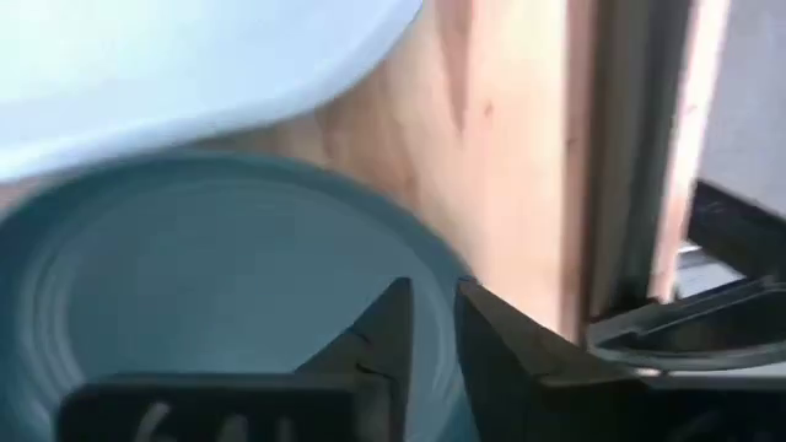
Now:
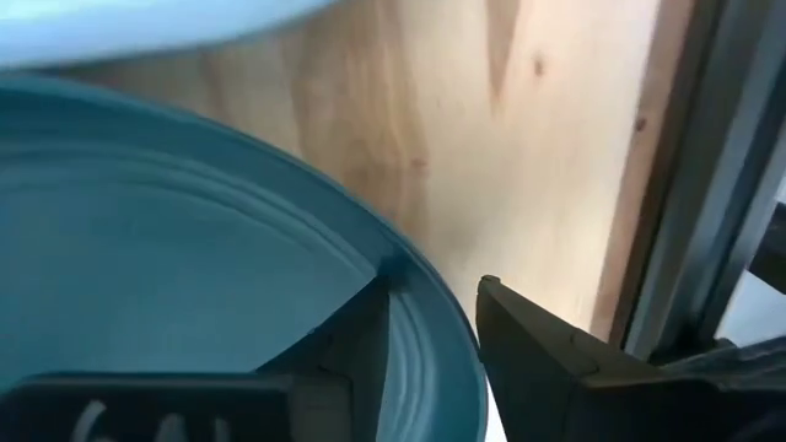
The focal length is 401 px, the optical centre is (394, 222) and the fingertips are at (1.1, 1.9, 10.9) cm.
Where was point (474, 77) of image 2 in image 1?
[443, 120]
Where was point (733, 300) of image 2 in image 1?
[654, 264]
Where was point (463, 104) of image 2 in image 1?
[438, 138]
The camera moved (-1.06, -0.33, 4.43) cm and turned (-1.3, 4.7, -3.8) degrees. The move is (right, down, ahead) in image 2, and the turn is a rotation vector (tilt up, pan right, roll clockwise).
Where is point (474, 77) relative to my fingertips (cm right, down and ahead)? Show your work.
Same point in image 1: (443, 120)
Lens distortion: small
Corrected for the turn = (443, 120) rotated by (1.3, -4.7, 3.8) degrees = (417, 113)
Shift in x = 417 - 474 = -57 px
Pixels from centre = 417 - 394 = 23 px
Depth = (focal length · move right - pixels from centre · move ahead) / shift = (401 · (-1.06) - 23 · 4.43) / (-57) = (-425.06 - 101.89) / (-57) = -526.95 / (-57) = 9.2 cm
Right of the camera = (x - centre x) · depth / focal length = (474 - 394) · 9.2 / 401 = 1.8 cm
Down from the camera = (y - centre y) · depth / focal length = (77 - 222) · 9.2 / 401 = -3.3 cm
Offset = (right, down, depth) - fingertips = (1.8, -3.3, 9.2) - (1.1, 1.9, 10.9) = (0.7, -5.2, -1.7) cm
Would closing now pinch that exact spot? no
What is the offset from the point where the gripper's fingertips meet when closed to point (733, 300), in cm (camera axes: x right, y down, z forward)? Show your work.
Same point in image 1: (654, 264)
Lens distortion: small
Corrected for the turn = (654, 264) rotated by (1.3, -4.7, 3.8) degrees = (606, 268)
Shift in x = 606 - 733 = -127 px
Pixels from centre = 606 - 394 = 212 px
Depth = (focal length · move right - pixels from centre · move ahead) / shift = (401 · (-1.06) - 212 · 4.43) / (-127) = (-425.06 - 939.16) / (-127) = -1364.22 / (-127) = 10.7 cm
Right of the camera ≈ 9.2 cm
Down from the camera ≈ 2.1 cm
Offset = (right, down, depth) - fingertips = (9.2, 2.1, 10.7) - (1.1, 1.9, 10.9) = (8.1, 0.2, -0.2) cm
Would closing now pinch that exact spot? no
